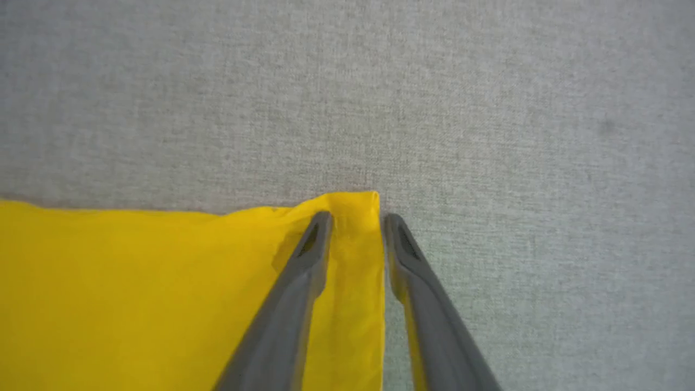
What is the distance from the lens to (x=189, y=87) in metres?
0.097

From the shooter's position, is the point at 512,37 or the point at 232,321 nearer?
the point at 232,321

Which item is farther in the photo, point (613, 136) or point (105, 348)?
point (613, 136)

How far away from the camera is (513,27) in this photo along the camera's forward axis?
112mm

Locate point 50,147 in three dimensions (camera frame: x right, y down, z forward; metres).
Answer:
(-0.107, -0.017, 0.091)

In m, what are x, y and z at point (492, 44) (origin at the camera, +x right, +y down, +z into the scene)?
(0.060, -0.063, 0.110)

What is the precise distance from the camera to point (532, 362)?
104mm

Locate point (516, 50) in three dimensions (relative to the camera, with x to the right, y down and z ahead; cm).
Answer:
(7.1, -6.1, 11.1)

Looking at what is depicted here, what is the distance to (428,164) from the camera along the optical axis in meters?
0.103

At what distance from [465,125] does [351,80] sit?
0.158 feet

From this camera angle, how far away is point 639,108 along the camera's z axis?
115 millimetres

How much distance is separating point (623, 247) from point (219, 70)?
0.179 meters

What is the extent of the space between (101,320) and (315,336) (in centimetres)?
7.2

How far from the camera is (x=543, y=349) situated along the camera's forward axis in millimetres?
105

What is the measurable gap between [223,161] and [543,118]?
0.419 feet

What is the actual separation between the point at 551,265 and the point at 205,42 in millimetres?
160

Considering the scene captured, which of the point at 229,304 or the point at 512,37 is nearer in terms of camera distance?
the point at 229,304

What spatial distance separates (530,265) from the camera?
0.345 ft

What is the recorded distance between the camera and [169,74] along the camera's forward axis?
0.318ft

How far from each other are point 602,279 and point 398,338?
0.295 feet

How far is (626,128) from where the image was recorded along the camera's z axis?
0.113 meters
